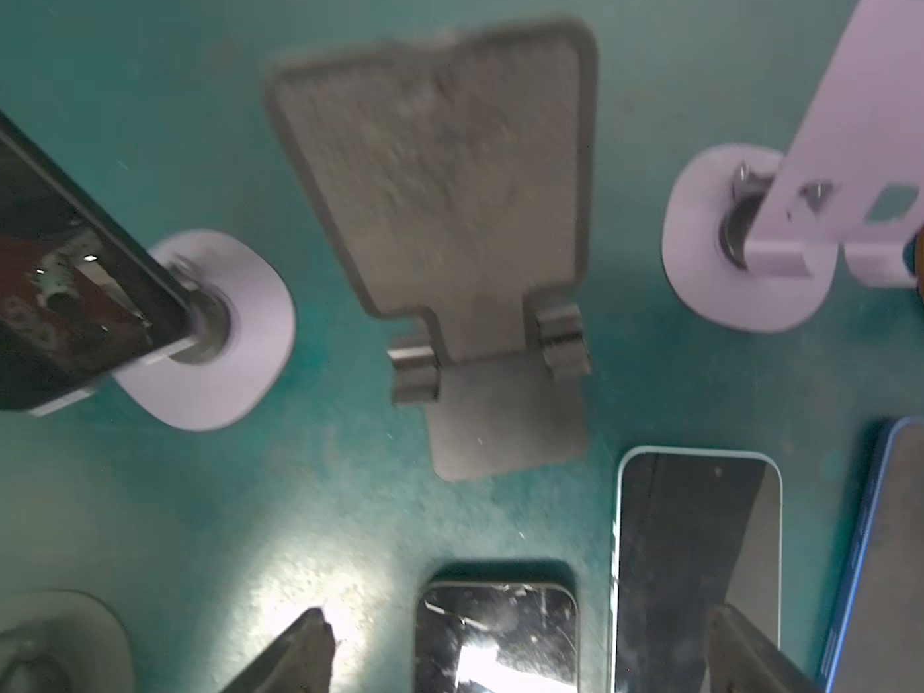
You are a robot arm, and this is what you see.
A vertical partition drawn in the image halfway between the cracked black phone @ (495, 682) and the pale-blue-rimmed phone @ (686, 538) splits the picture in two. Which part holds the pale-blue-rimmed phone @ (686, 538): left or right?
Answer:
right
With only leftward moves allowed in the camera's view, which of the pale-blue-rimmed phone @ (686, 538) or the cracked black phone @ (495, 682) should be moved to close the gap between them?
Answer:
the pale-blue-rimmed phone
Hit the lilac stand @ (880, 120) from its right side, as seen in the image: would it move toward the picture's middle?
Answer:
yes
